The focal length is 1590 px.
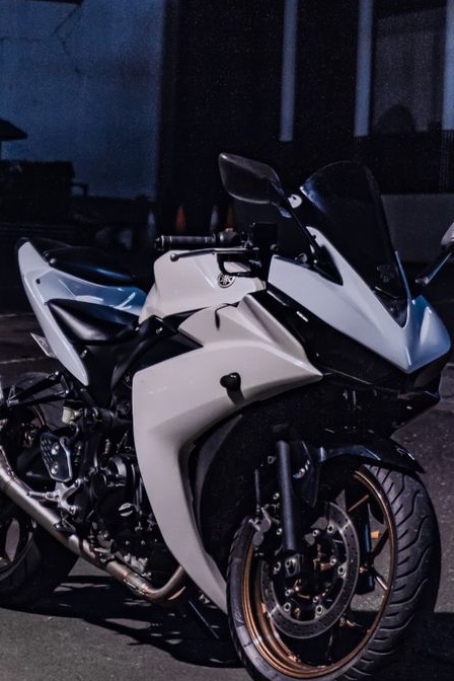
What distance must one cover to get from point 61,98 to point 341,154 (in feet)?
32.0

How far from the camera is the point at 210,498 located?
478 cm

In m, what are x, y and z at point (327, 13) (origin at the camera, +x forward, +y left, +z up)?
(31.16, -1.98, 6.41)

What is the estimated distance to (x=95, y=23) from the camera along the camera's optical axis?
37.7 metres

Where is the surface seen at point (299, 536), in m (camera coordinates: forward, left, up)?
(4.48, -0.20, -0.55)

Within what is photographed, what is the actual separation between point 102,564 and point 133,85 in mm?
33224

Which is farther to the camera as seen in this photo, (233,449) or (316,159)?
(316,159)

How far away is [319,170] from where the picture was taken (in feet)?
15.6

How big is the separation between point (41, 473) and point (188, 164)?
32.0 metres

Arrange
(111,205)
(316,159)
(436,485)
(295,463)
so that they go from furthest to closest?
(111,205), (316,159), (436,485), (295,463)

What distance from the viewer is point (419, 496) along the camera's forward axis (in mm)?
4388

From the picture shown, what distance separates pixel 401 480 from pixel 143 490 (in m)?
0.98

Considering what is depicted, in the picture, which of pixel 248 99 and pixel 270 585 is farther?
pixel 248 99

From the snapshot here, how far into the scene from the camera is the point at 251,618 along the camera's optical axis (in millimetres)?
4673

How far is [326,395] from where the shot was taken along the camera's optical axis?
14.9ft

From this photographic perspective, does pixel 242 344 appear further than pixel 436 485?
No

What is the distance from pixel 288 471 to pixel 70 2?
34553 mm

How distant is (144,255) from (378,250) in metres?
22.6

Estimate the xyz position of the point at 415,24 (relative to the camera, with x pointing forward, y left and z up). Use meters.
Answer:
(29.65, -3.52, 5.88)

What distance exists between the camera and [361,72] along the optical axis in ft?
94.3

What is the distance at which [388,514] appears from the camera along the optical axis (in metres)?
4.39

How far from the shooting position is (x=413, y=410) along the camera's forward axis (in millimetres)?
4526

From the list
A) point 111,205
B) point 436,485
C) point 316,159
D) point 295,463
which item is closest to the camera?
point 295,463
